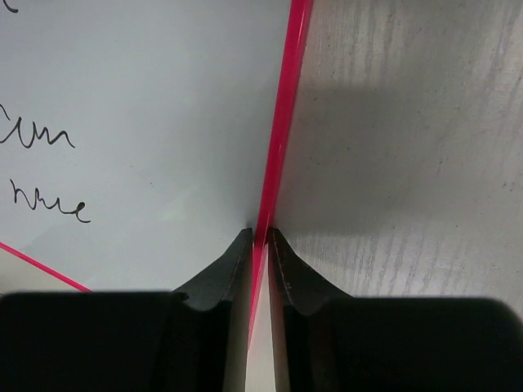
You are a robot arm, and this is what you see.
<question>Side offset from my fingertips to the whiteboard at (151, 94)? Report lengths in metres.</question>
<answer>Left by 0.049 metres.</answer>
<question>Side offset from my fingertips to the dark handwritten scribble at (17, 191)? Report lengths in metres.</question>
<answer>Left by 0.182 metres.</answer>
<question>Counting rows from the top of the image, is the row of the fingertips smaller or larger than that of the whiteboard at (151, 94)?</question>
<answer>Larger.</answer>
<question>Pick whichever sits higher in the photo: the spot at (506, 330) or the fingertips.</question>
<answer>The fingertips.</answer>
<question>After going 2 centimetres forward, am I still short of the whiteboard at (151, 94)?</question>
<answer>Yes.</answer>
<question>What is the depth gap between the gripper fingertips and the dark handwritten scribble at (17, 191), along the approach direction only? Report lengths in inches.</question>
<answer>Approximately 2.9 inches.</answer>
